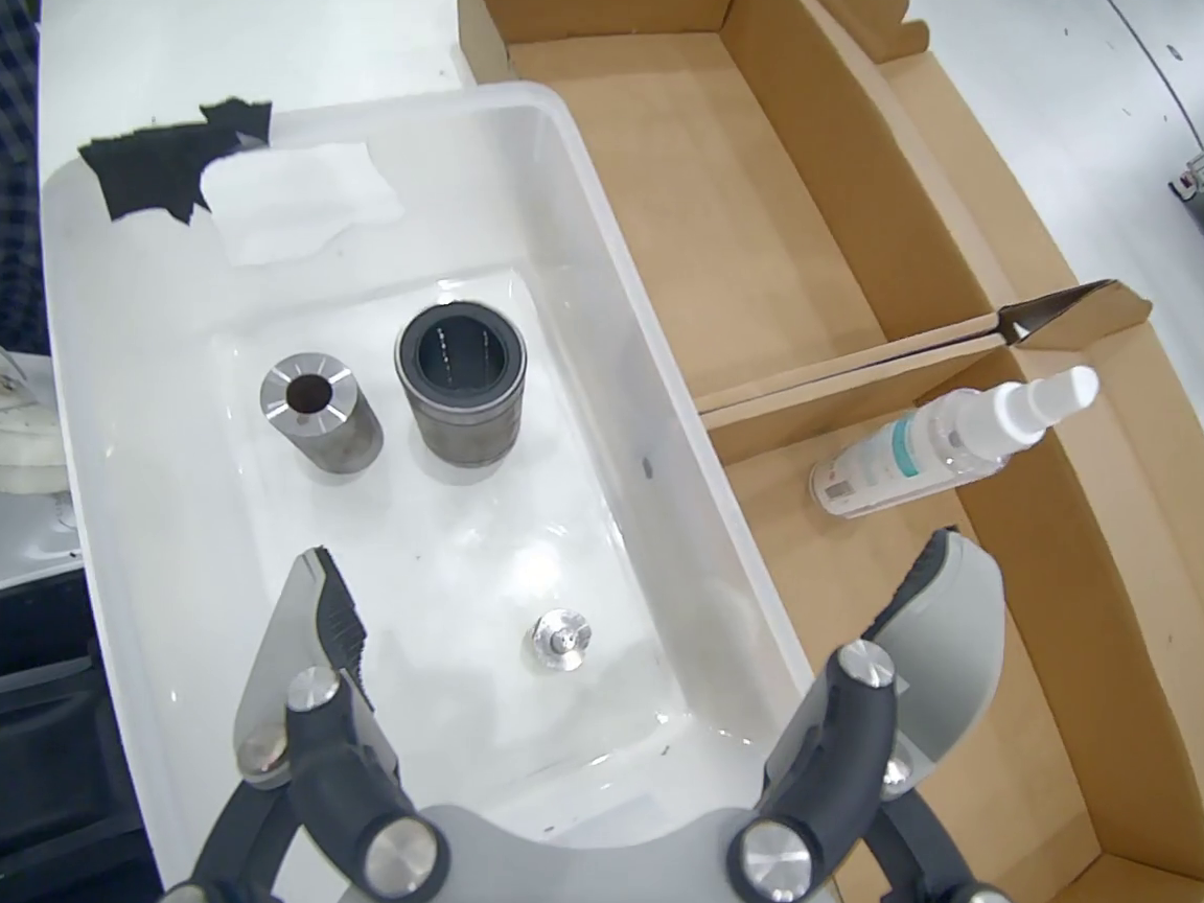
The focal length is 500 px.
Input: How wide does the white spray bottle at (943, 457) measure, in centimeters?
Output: roughly 3.9 centimeters
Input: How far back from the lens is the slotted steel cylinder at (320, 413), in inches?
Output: roughly 7.9 inches
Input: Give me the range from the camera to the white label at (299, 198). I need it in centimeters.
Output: roughly 20.2 centimeters
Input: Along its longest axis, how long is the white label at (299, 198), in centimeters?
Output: roughly 7.1 centimeters
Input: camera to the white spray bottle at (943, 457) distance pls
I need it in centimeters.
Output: roughly 20.6 centimeters
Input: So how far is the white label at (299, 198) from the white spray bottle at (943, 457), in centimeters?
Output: roughly 29.4 centimeters
